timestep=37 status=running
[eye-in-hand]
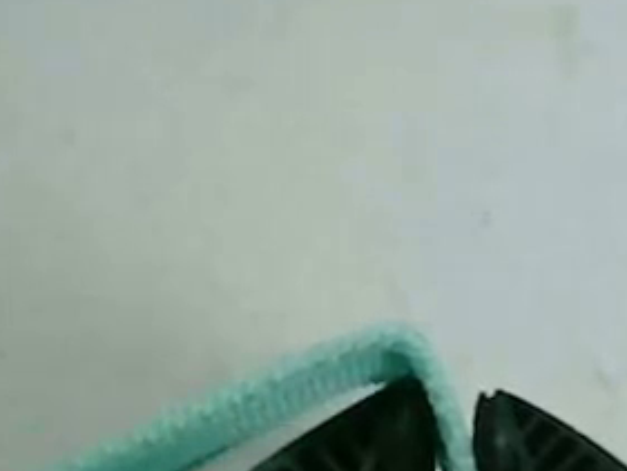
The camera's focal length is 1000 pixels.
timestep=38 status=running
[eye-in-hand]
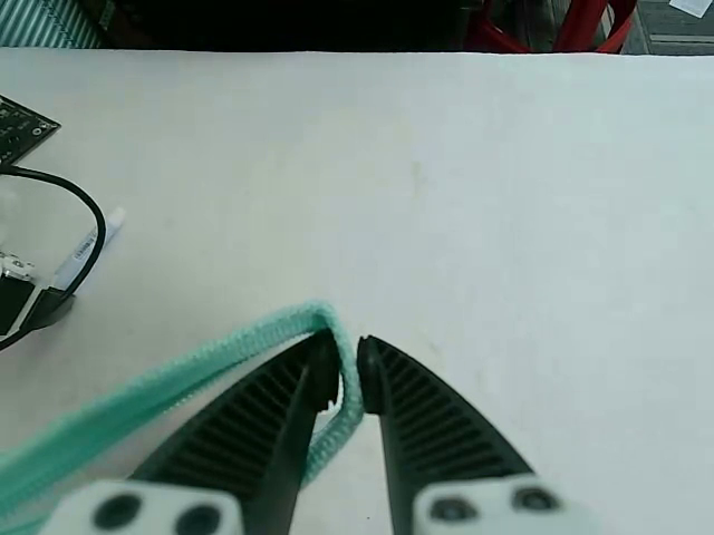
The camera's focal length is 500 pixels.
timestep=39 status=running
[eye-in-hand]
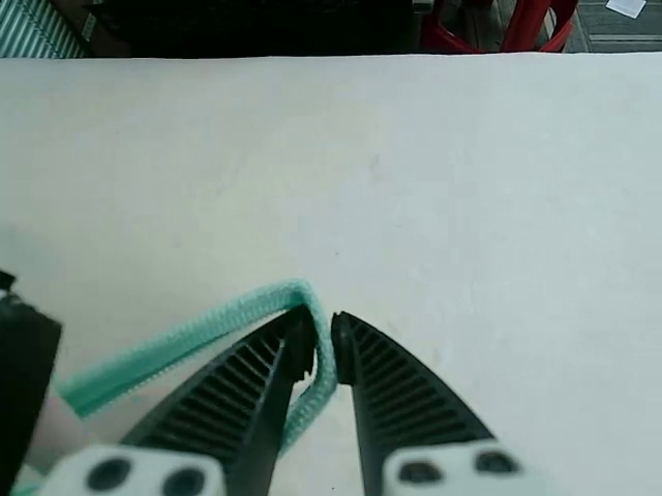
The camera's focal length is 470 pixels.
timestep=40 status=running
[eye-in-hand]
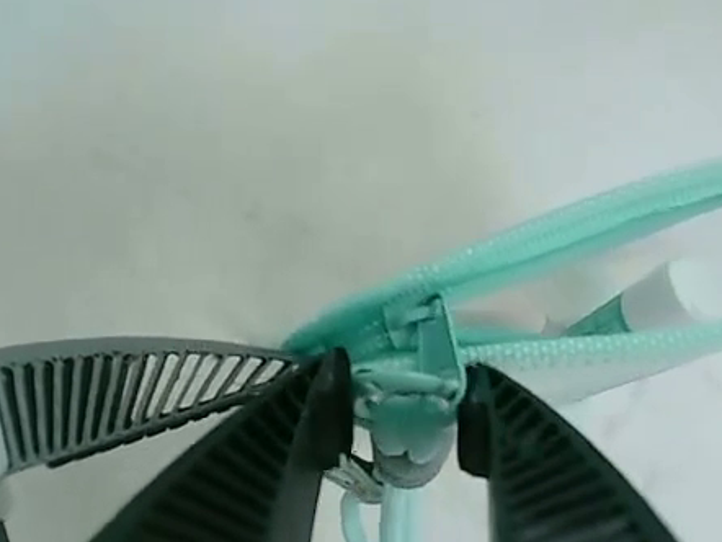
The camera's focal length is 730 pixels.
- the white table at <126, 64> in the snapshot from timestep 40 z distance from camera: 37.6 cm.
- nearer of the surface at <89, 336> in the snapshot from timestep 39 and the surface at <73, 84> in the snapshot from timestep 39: The surface at <89, 336> in the snapshot from timestep 39.
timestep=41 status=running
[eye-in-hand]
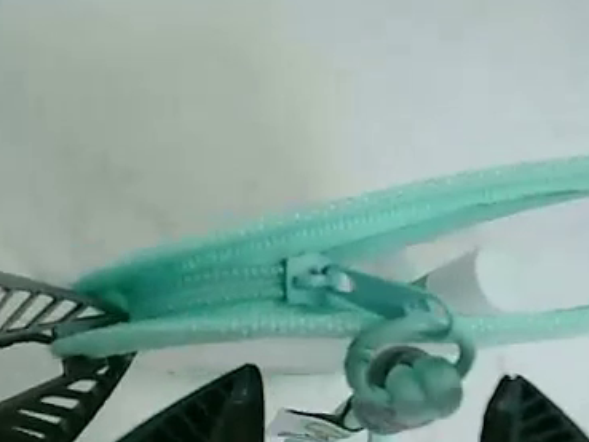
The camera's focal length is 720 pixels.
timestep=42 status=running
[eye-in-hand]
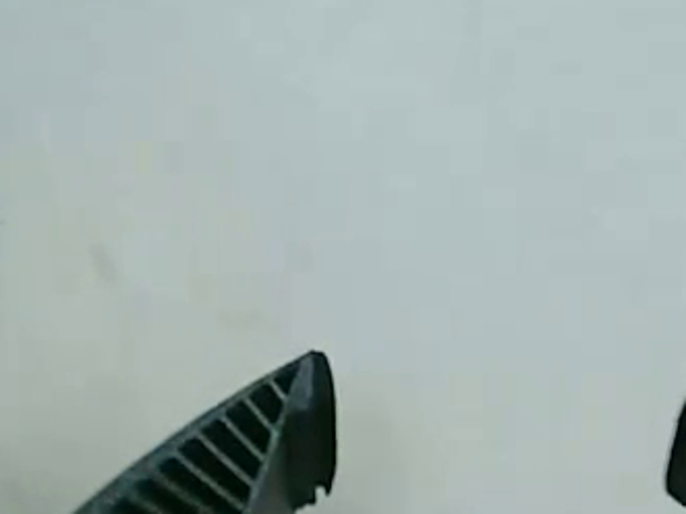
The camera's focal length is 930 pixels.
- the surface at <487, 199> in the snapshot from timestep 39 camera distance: 33.1 cm.
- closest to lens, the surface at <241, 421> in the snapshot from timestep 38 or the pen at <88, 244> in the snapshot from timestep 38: The surface at <241, 421> in the snapshot from timestep 38.
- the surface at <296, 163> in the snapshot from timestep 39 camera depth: 34.5 cm.
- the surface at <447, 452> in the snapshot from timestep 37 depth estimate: 13.1 cm.
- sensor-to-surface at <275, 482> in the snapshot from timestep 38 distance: 9.0 cm.
